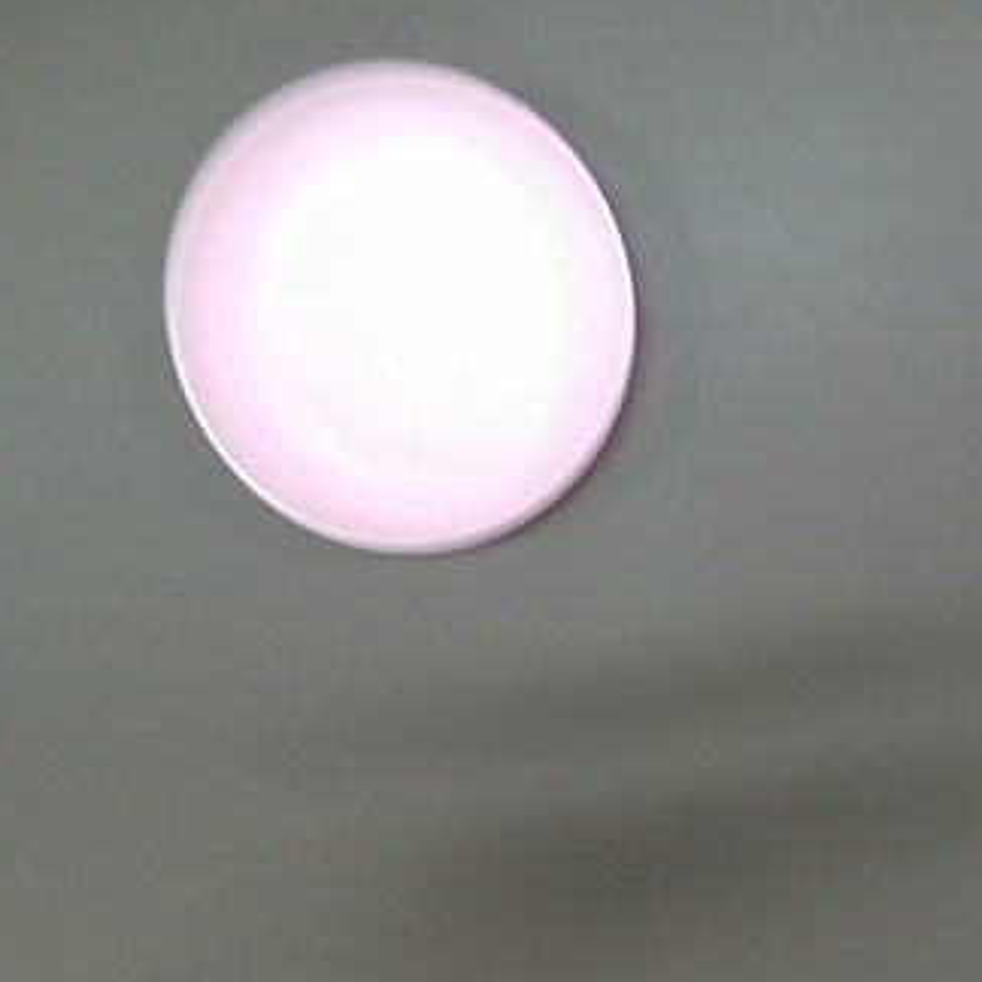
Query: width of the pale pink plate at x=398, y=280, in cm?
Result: 19.7 centimetres or so.
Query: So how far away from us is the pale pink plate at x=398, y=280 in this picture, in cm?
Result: 50.8 centimetres from the camera.
